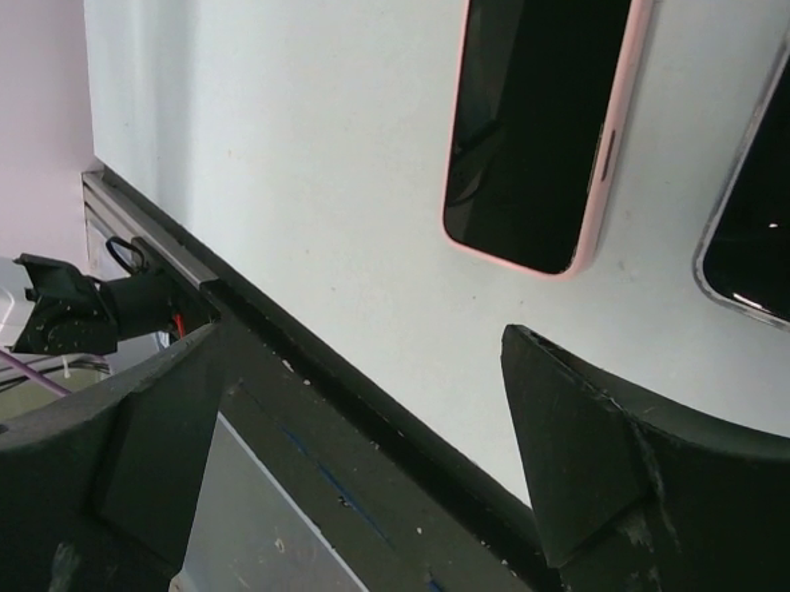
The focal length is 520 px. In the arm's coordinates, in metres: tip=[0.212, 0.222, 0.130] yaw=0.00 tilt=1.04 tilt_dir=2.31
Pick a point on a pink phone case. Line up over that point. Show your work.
Pink phone case: at (643, 0)
Spot straight below the gripper: (553, 281)
Gap right in the image ≈ 0.028 m
Gap up in the image ≈ 0.101 m
Image right, in the arm's axes = (cos(yaw), sin(yaw)) = (cos(0.00), sin(0.00)) = (1.000, 0.000)
Image up, in the arm's axes = (-sin(yaw), cos(yaw)) = (0.000, 1.000)
Move = gap right × image right + gap up × image up = 0.028 × (1.000, 0.000) + 0.101 × (0.000, 1.000) = (0.028, 0.101) m
Target = tip + move = (0.212, 0.222) + (0.028, 0.101) = (0.240, 0.323) m
Distance to move = √(0.028² + 0.101²) = 0.105 m
Lined up already (within 0.02 m)? 0.105 ≥ 0.02, so no
